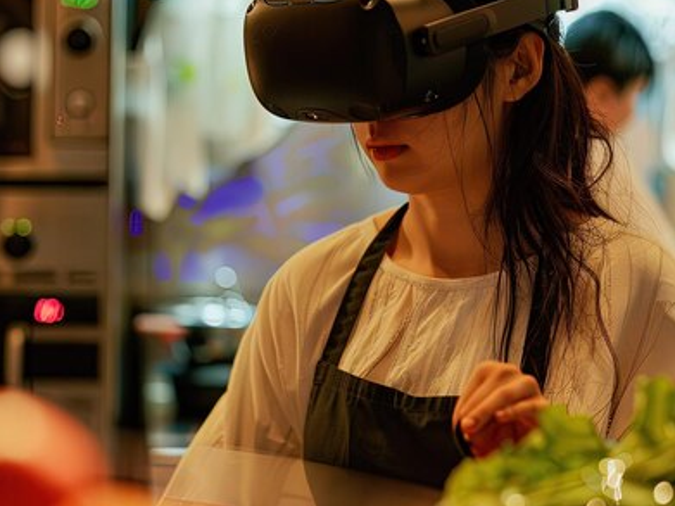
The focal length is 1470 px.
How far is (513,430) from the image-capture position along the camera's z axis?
3.40ft

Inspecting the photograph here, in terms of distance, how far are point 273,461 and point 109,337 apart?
5.53ft

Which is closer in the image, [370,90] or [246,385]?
[370,90]

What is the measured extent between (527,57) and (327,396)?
15.0 inches

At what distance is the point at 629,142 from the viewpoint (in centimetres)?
350

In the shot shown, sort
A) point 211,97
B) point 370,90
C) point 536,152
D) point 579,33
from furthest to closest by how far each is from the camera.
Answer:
point 211,97 > point 579,33 > point 536,152 > point 370,90

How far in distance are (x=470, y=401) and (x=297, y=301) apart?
1.62 feet

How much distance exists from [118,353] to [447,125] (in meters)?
1.74

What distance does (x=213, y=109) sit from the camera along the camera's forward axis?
3435mm

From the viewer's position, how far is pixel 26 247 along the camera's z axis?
116 inches

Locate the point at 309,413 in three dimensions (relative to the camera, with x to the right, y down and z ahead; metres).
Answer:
(-0.03, 0.16, 1.45)

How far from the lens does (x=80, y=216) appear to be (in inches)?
117

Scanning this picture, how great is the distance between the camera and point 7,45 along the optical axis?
297 cm

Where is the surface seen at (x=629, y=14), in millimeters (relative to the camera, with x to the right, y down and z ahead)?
(707, -577, 3536)

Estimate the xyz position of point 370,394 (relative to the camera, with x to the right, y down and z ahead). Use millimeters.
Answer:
(31, 134, 1398)

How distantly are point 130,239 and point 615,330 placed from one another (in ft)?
7.58

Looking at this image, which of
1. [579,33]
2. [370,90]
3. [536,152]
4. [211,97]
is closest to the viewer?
[370,90]

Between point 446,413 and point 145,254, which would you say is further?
point 145,254

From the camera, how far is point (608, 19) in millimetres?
2804

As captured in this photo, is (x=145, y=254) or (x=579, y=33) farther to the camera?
(x=145, y=254)

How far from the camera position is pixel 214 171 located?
3.56 meters

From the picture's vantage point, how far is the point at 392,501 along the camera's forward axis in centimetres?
108

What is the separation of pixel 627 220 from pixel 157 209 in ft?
6.48
